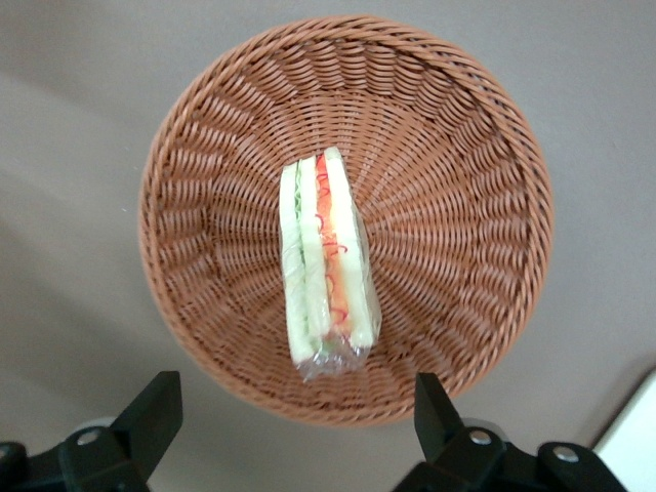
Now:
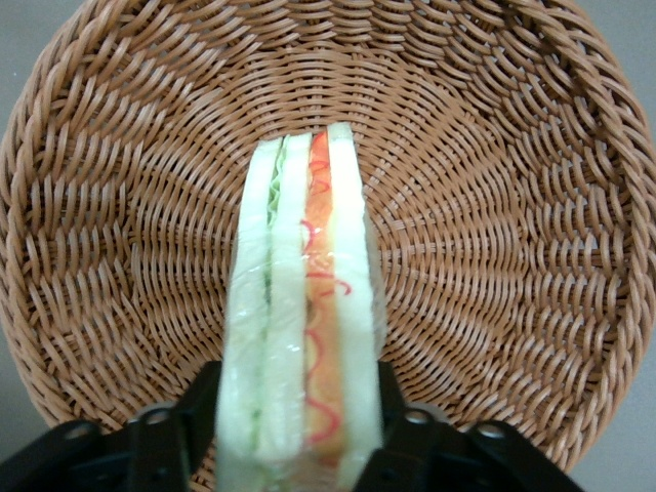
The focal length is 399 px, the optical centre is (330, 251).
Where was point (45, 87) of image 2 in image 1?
[158, 161]
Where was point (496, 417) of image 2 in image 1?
[467, 321]
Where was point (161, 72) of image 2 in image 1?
[217, 134]
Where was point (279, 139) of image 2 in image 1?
[295, 164]
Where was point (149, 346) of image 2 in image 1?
[236, 307]
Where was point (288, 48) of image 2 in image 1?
[292, 101]
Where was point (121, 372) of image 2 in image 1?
[223, 323]
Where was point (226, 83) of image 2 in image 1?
[256, 131]
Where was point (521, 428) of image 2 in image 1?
[481, 325]
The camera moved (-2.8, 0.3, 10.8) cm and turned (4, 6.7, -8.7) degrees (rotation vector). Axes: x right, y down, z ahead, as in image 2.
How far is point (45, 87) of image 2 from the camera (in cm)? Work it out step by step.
Same point in image 1: (158, 161)
Lens distortion: small
With the camera's turn undone = (158, 161) rotated by (-4, -6.7, 8.7) degrees = (118, 156)
Shift in x = 118 - 45 = 73 px
Pixels from centre = 118 - 330 = -212 px
Depth = (focal length · move right - pixels from centre · move ahead) / shift = (399 · (-2.8) - (-212) · 10.8) / 73 = (-1117.2 - (-2289.6)) / 73 = 1172.4 / 73 = 16.1 cm
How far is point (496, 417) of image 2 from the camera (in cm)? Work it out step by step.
Same point in image 1: (467, 321)
Lens distortion: small
With the camera's turn undone = (467, 321) rotated by (-4, -6.7, 8.7) degrees = (405, 364)
Shift in x = 405 - 496 = -91 px
Pixels from centre = 405 - 330 = 75 px
Depth = (focal length · move right - pixels from centre · move ahead) / shift = (399 · (-2.8) - 75 · 10.8) / (-91) = (-1117.2 - 810) / (-91) = -1927.2 / (-91) = 21.2 cm
